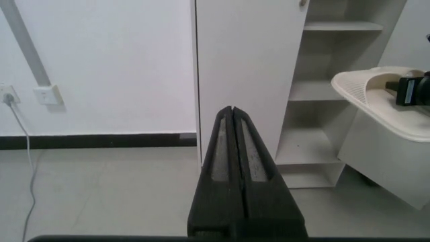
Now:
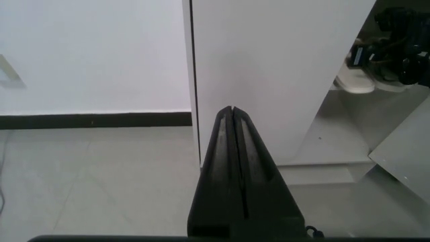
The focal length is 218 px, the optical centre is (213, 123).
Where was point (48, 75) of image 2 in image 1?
[85, 101]
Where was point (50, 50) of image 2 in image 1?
[92, 82]
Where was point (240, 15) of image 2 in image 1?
[228, 48]
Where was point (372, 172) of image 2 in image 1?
[345, 175]
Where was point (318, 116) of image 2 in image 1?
[294, 131]
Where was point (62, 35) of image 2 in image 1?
[104, 71]
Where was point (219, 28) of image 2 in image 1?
[216, 56]
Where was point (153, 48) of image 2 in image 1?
[168, 80]
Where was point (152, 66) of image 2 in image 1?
[166, 94]
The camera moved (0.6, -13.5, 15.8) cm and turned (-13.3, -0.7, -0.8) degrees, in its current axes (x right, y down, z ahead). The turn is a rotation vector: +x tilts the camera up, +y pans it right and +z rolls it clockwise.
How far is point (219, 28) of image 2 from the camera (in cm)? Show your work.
Match in image 1: (216, 56)
Lens distortion: small
Corrected for the turn = (216, 56) rotated by (13.3, 0.7, 0.8) degrees = (221, -5)
Disparity in y = -5 - 28 = -33 px
Pixels from centre = -5 - 123 = -128 px
Depth = (focal length * move down - pixels from centre * move ahead) / disparity = (218 * (-13.5) - (-128) * 15.8) / (-33) = (-2943 - (-2022.4)) / (-33) = -920.6 / (-33) = 27.9 cm
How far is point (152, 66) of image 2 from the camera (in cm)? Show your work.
Match in image 1: (166, 94)
Lens distortion: small
Corrected for the turn = (166, 94) rotated by (13.3, 0.7, 0.8) degrees = (167, 39)
Disparity in y = 39 - 66 = -27 px
Pixels from centre = 39 - 123 = -84 px
Depth = (focal length * move down - pixels from centre * move ahead) / disparity = (218 * (-13.5) - (-84) * 15.8) / (-27) = (-2943 - (-1327.2)) / (-27) = -1615.8 / (-27) = 59.8 cm
